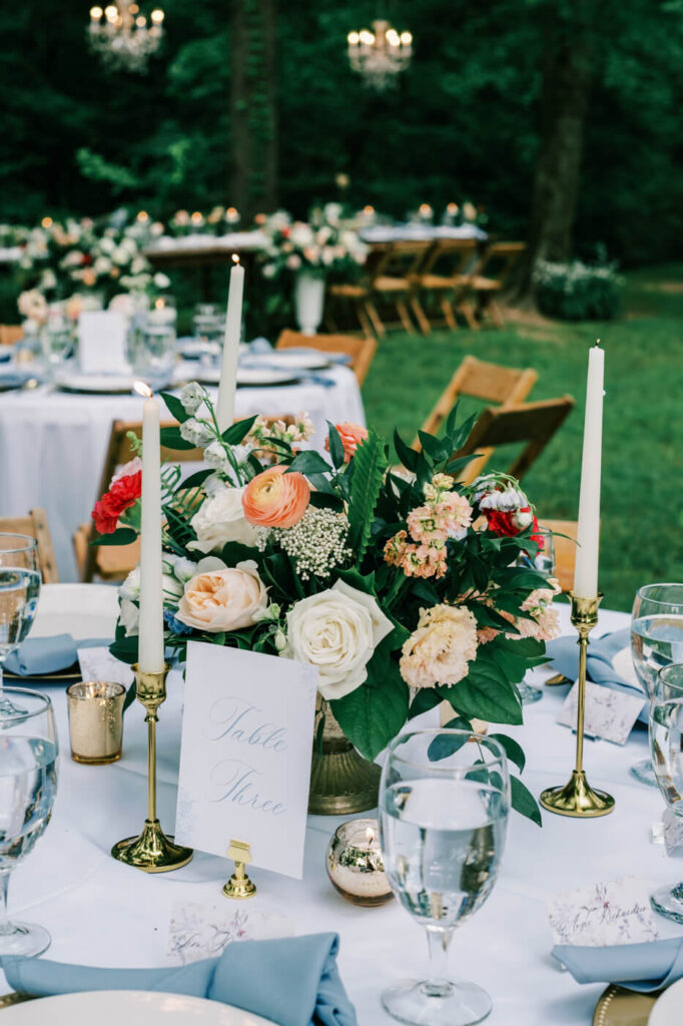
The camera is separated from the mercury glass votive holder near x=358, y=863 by 57.1 inches.
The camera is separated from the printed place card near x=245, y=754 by 58.5 inches.
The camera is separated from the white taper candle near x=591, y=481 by 63.8 inches.
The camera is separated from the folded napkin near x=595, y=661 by 75.2 inches.
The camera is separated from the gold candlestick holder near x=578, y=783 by 64.8 inches.
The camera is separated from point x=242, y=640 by 58.9 inches.
